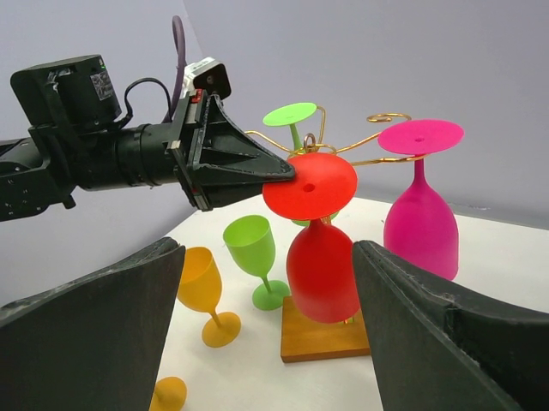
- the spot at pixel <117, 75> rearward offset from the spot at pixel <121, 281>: 71 centimeters
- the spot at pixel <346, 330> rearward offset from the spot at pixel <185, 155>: 26 centimeters
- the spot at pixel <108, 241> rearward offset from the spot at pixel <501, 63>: 31 centimeters
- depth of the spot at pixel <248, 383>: 52 centimeters
